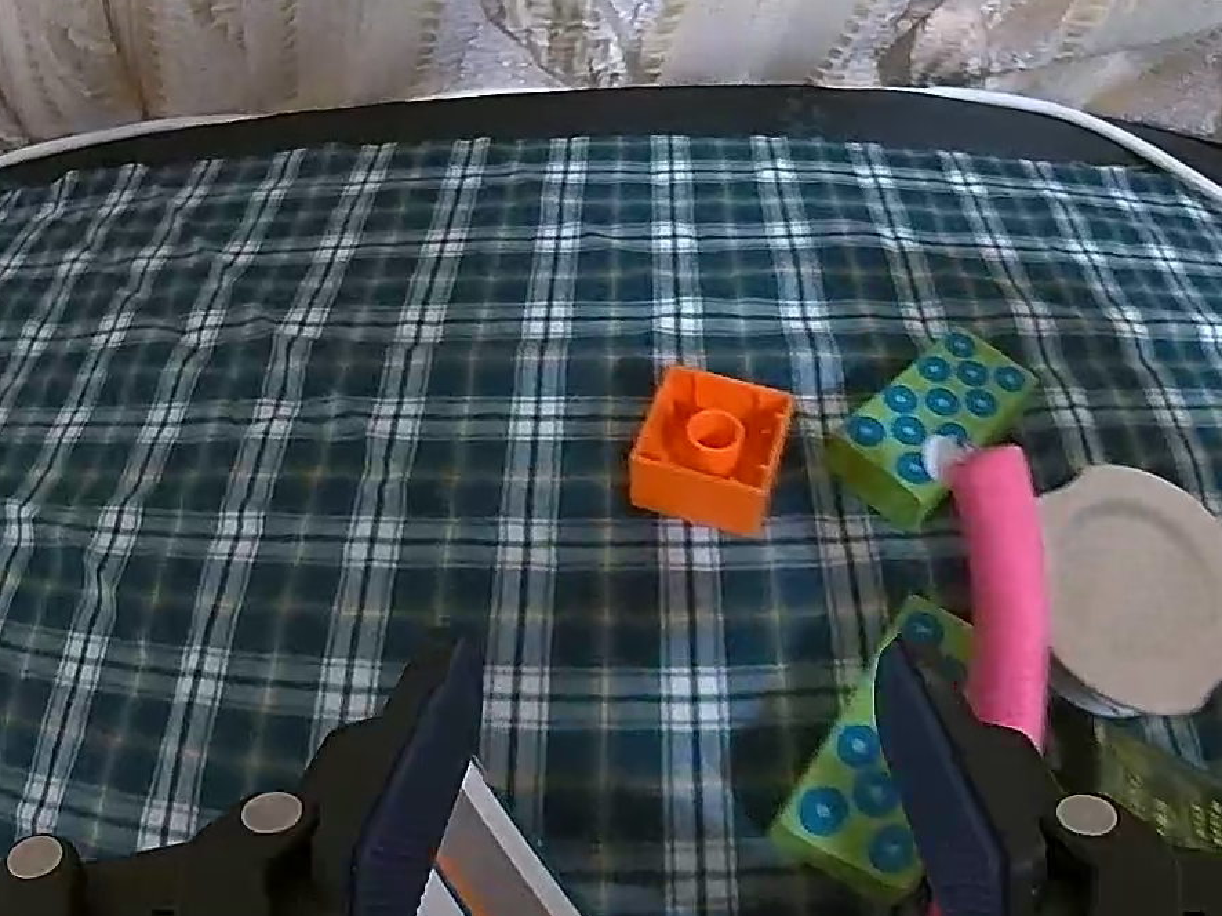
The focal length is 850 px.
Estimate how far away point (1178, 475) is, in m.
0.219
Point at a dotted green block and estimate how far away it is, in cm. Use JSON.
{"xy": [964, 395], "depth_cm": 21.7}
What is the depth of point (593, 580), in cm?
19.5
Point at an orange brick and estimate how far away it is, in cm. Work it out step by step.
Location: (712, 439)
Opposite edges: (688, 520), (728, 376)
Apparent span = √((728 − 688)² + (520 − 376)²) = 149 px
True span ≈ 3.6 cm
Distance from the camera = focal length × true span / apparent span = 850 × 3.6 / 149 = 20.5 cm
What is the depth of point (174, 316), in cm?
24.8
